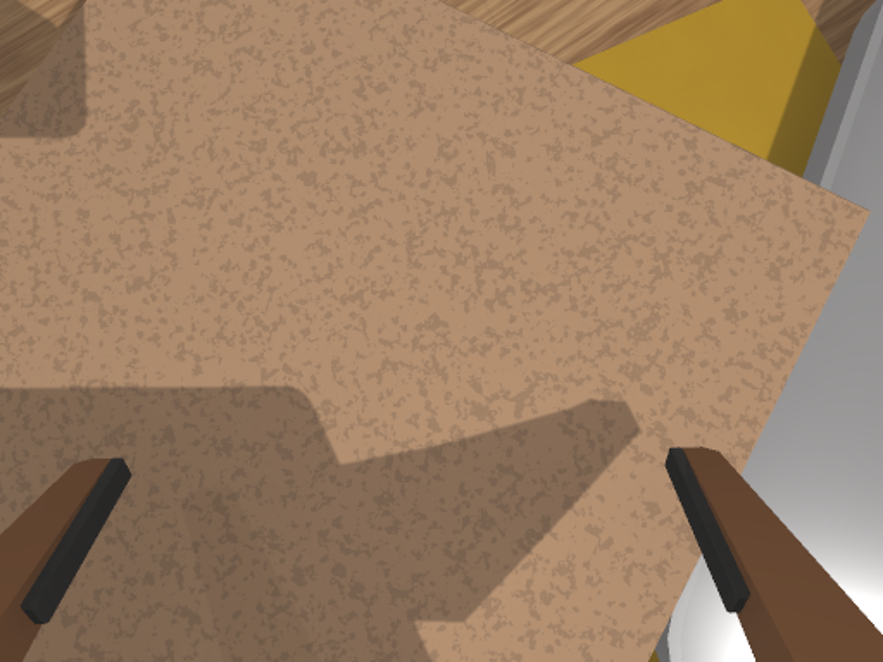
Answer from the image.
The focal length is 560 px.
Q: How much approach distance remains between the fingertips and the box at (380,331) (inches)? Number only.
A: 1.1
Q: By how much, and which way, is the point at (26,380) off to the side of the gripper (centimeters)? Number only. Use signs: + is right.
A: -8.3
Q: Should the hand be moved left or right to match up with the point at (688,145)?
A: right
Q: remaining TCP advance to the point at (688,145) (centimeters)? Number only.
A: 5.5
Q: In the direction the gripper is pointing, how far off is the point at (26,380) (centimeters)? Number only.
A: 2.3
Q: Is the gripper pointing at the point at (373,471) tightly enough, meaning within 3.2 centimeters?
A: yes
